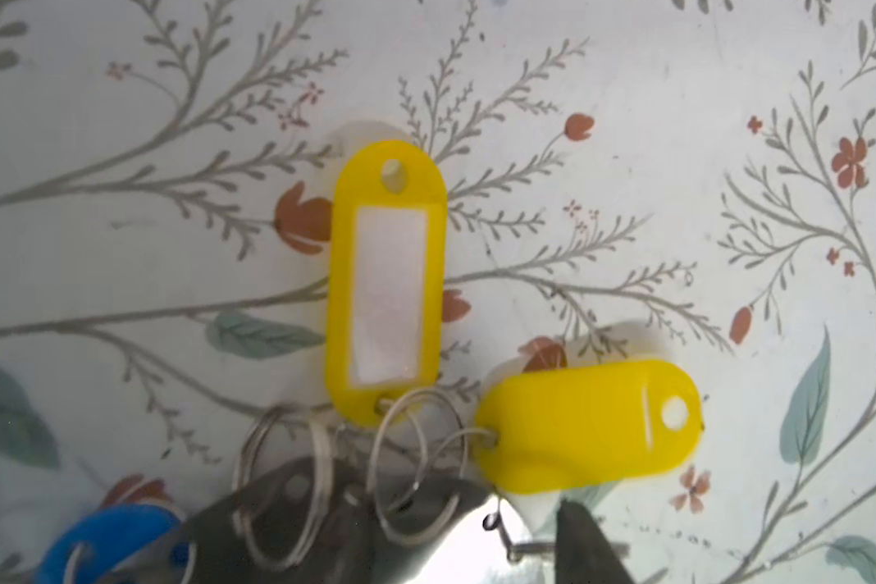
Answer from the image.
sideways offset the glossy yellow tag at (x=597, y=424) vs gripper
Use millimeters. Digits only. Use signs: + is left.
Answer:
-29
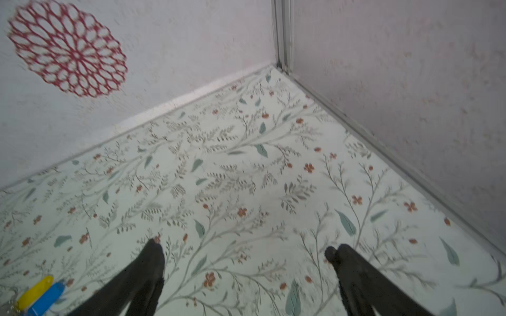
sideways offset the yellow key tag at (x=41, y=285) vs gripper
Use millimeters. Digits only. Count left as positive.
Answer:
315
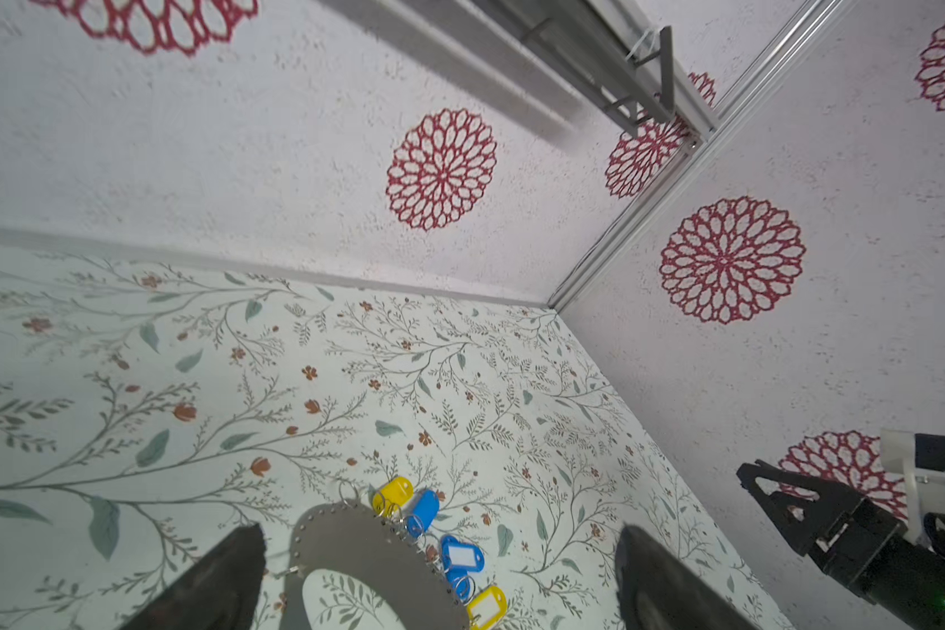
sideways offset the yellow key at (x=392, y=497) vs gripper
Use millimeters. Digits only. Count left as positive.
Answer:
39
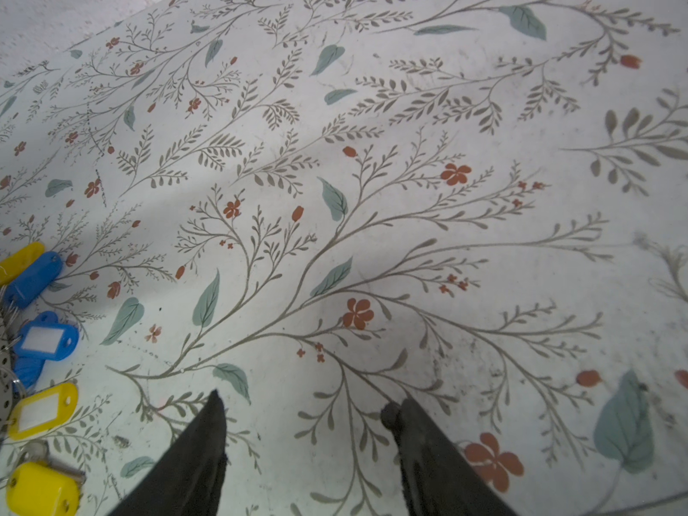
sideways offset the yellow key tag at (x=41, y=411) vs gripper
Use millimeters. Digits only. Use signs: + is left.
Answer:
166
